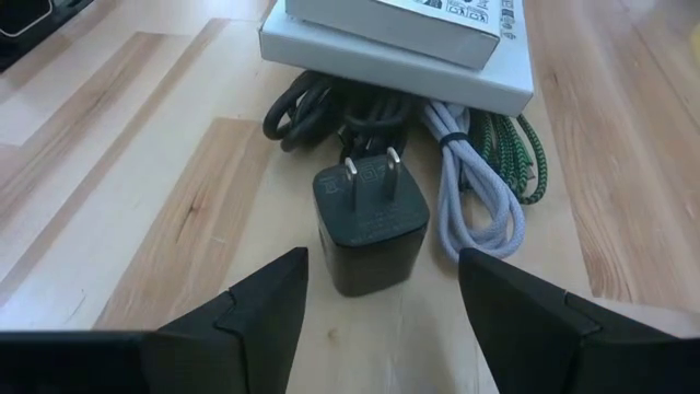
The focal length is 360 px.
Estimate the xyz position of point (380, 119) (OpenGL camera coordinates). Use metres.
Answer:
(0.012, 0.032, -0.145)

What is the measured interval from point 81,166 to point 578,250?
0.224 m

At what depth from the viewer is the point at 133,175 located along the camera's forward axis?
164 mm

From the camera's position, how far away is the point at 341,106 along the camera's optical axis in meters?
0.152

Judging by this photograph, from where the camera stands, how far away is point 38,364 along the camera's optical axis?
36 millimetres

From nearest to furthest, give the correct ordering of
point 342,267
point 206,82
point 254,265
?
point 342,267 < point 254,265 < point 206,82

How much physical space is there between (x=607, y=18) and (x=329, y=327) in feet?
0.965

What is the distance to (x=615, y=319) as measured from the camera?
0.063 m

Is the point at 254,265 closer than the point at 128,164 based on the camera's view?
Yes

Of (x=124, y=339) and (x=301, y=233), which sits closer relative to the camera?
(x=124, y=339)

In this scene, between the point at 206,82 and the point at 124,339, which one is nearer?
the point at 124,339

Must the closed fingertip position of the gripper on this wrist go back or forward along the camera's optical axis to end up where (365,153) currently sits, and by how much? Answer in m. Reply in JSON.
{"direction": "forward", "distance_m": 0.038}

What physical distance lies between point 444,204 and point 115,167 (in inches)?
6.00

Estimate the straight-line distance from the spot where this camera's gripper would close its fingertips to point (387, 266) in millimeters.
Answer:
8

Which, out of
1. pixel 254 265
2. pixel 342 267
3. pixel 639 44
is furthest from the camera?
pixel 639 44

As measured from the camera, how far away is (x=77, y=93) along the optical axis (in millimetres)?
200

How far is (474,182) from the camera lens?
0.144 m

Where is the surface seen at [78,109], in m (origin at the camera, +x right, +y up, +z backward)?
(-0.149, 0.048, -0.191)

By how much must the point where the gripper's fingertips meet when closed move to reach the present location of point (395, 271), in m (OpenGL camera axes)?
(0.004, -0.007, -0.014)

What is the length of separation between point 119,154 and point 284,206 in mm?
89

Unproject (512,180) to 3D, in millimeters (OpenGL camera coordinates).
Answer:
(69, 8, -152)

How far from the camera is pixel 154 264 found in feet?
0.451

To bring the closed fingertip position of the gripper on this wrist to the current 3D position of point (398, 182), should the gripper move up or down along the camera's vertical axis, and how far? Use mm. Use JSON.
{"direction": "up", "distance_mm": 24}

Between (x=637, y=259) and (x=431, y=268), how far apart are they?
83mm

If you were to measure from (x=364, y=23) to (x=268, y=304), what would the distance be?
0.115 metres

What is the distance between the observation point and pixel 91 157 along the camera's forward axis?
6.74 inches

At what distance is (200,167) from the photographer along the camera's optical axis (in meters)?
0.167
